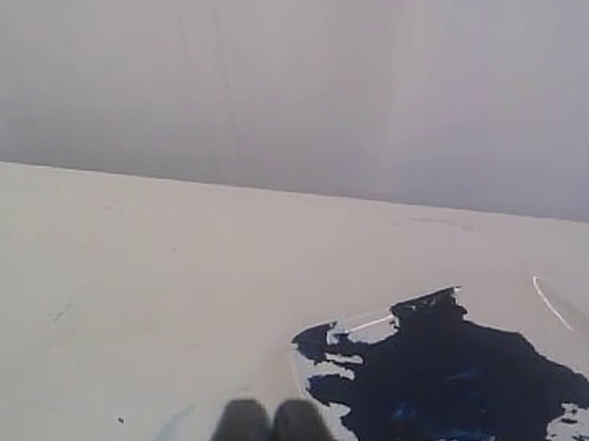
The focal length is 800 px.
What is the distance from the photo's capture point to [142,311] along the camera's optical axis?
73.4 centimetres

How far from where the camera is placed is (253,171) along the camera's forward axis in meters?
1.009

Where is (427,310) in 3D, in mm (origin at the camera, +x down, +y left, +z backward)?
(74, -110, -669)

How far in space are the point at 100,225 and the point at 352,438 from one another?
1.431ft

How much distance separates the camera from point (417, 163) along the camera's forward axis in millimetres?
903

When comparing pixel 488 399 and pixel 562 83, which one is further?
pixel 562 83

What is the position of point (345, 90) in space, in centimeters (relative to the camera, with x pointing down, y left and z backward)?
(-14.3, -5.6, -89.2)

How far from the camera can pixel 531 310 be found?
667 mm

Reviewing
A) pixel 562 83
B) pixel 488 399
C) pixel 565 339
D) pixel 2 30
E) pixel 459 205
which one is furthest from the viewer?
pixel 2 30

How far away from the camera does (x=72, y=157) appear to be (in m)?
1.114

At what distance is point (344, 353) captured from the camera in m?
0.639

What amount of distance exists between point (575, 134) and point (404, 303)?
10.74 inches

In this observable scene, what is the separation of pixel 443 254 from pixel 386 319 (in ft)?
0.403

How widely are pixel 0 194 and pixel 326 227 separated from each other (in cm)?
42.5

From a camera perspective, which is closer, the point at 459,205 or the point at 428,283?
the point at 428,283

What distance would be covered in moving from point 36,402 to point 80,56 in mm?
516

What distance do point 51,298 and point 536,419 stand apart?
457mm

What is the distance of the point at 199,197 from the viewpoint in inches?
36.05

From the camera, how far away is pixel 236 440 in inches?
4.05

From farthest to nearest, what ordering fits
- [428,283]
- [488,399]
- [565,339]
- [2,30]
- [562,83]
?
1. [2,30]
2. [562,83]
3. [428,283]
4. [565,339]
5. [488,399]

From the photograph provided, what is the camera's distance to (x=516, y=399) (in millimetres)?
582

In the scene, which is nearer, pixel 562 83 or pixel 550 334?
pixel 550 334

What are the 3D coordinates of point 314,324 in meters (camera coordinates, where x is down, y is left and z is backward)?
(0.090, -0.018, -0.690)
